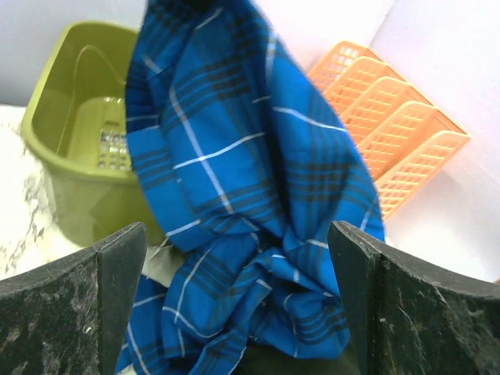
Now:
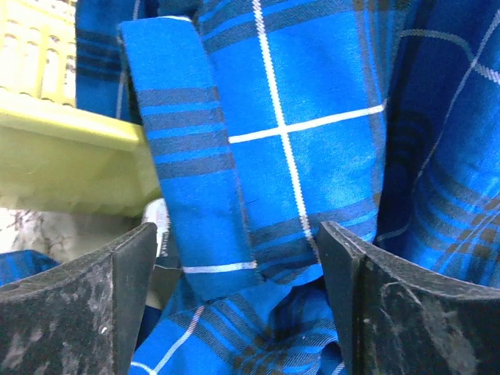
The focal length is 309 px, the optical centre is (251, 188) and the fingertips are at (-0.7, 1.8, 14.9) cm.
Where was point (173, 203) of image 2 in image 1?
[151, 201]
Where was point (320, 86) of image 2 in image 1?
[215, 135]
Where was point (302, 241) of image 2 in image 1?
[223, 207]
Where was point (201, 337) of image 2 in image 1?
[197, 284]
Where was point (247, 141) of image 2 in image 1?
[183, 166]
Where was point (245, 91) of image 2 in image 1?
[180, 145]
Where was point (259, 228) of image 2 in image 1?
[197, 205]
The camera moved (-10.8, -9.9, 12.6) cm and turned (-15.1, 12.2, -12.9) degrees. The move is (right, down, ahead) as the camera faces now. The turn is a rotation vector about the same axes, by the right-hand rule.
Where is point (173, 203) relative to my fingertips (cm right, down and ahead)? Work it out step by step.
In image 1: (151, 201)
Lens distortion: small
Without the rotation = (151, 201) rotated by (15.1, -12.2, 12.9) degrees = (76, 81)
Disparity in y = 81 - 203 = -122 px
Pixels from centre = 81 - 188 = -107 px
Depth = (focal length * move down - pixels from centre * move ahead) / disparity = (309 * (-9.9) - (-107) * 12.6) / (-122) = (-3059.1 - (-1348.2)) / (-122) = -1710.9 / (-122) = 14.0 cm
Right of the camera = (x - centre x) * depth / focal length = (173 - 251) * 14.0 / 309 = -3.5 cm
Down from the camera = (y - centre y) * depth / focal length = (203 - 188) * 14.0 / 309 = 0.7 cm
From the fingertips = (right, down, depth) - fingertips = (-3.5, 0.7, 14.0) - (-0.7, 1.8, 14.9) = (-2.8, -1.1, -0.9) cm
Is that point where the fingertips would close? maybe
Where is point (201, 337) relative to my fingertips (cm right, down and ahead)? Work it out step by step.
In image 1: (197, 284)
Lens distortion: small
Without the rotation = (197, 284) rotated by (15.1, -12.2, 12.9) degrees = (118, 181)
Disparity in y = 181 - 337 = -156 px
Pixels from centre = 181 - 188 = -7 px
Depth = (focal length * move down - pixels from centre * move ahead) / disparity = (309 * (-9.9) - (-7) * 12.6) / (-156) = (-3059.1 - (-88.2)) / (-156) = -2970.9 / (-156) = 19.0 cm
Right of the camera = (x - centre x) * depth / focal length = (201 - 251) * 19.0 / 309 = -3.1 cm
Down from the camera = (y - centre y) * depth / focal length = (337 - 188) * 19.0 / 309 = 9.2 cm
From the fingertips = (right, down, depth) - fingertips = (-3.1, 9.2, 19.0) - (-0.7, 1.8, 14.9) = (-2.4, 7.4, 4.1) cm
Is that point where the fingertips would close? no
